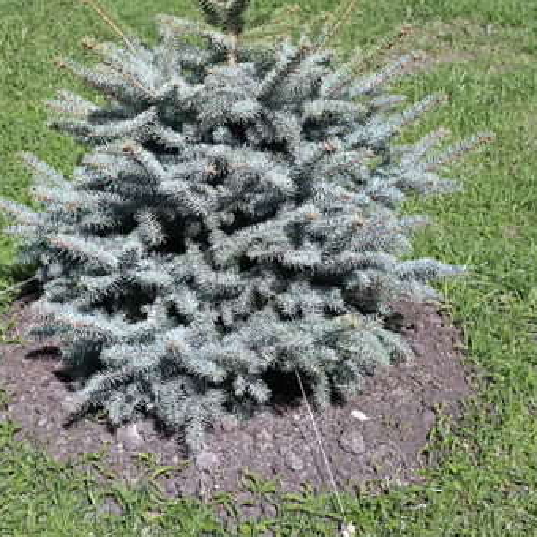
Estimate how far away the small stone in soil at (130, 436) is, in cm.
310.4
